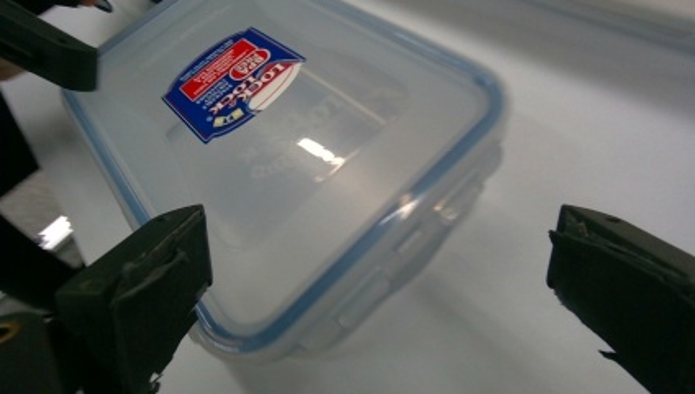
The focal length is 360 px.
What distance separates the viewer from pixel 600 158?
16.7 cm

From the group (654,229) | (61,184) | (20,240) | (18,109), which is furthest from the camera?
(20,240)

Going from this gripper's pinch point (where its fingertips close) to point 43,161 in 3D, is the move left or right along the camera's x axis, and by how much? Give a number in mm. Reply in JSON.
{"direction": "left", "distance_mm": 234}

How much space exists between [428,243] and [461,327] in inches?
1.53

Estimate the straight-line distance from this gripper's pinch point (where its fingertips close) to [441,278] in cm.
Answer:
6.4

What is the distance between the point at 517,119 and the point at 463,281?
9.3 cm

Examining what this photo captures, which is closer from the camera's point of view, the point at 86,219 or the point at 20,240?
the point at 86,219

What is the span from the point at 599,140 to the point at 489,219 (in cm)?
6.7

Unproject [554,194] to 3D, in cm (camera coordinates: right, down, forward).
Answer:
(9.6, -0.1, 16.4)

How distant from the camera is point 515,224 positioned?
0.162 meters

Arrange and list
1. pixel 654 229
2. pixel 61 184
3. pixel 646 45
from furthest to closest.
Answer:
pixel 61 184 > pixel 646 45 > pixel 654 229

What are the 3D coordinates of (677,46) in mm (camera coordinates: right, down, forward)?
(170, -77, 183)

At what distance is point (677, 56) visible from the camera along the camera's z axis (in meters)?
0.181

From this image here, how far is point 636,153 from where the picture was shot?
0.163 metres

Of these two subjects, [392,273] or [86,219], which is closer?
[392,273]

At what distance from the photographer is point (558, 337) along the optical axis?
0.451ft

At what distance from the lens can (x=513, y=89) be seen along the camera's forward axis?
197 millimetres

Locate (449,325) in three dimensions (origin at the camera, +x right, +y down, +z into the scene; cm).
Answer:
(4.3, 5.4, 14.9)

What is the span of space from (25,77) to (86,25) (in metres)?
0.075

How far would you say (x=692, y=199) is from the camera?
14.9cm

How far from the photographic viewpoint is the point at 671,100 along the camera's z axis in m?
0.171

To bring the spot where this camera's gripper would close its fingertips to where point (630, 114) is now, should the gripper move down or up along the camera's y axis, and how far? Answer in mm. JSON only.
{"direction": "up", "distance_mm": 47}

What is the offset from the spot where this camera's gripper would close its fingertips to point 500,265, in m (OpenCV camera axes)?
(0.058, 0.023, 0.043)

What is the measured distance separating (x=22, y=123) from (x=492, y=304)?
37.2 cm

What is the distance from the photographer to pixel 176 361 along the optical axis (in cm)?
16.7

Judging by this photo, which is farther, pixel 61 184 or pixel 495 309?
pixel 61 184
